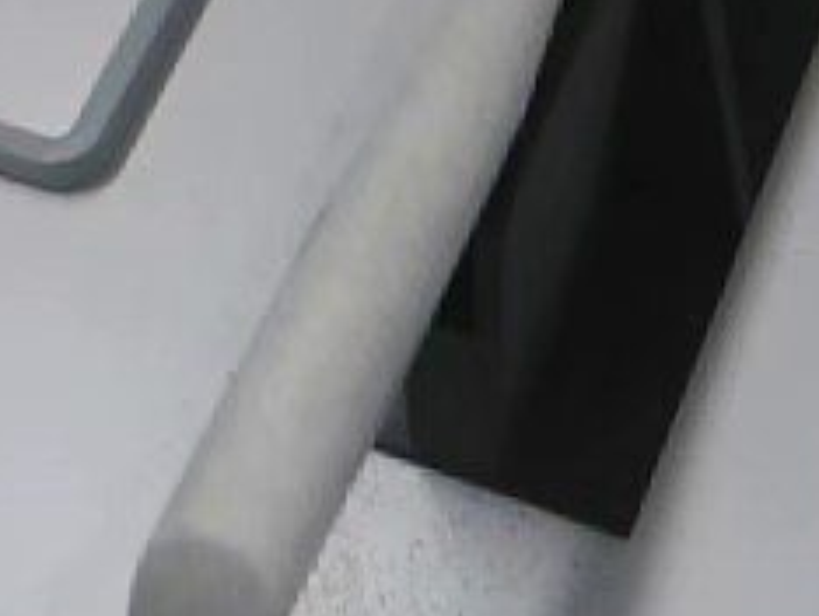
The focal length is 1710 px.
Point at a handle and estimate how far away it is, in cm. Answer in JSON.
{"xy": [243, 533], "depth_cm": 19.9}
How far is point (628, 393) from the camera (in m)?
0.365
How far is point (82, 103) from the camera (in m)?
0.386
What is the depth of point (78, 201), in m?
0.385
